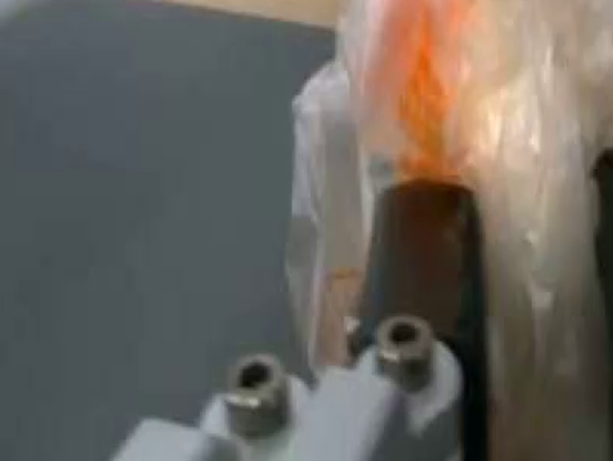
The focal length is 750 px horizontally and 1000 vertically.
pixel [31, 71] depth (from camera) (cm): 22.5
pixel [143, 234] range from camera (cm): 16.9
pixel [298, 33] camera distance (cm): 21.0
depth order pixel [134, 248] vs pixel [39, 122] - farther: pixel [39, 122]
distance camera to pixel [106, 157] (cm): 19.0
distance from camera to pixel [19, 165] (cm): 19.6
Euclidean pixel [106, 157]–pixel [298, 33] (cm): 5.6
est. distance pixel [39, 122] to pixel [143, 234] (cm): 5.5
